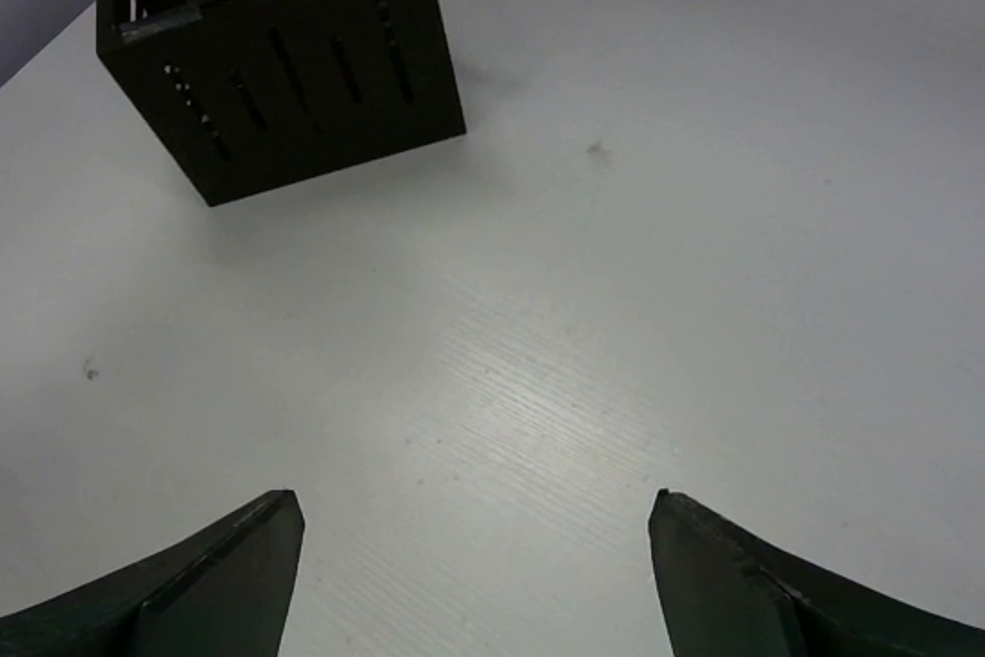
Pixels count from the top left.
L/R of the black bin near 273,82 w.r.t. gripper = Left.
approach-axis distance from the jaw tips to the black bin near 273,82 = 33.4 centimetres.
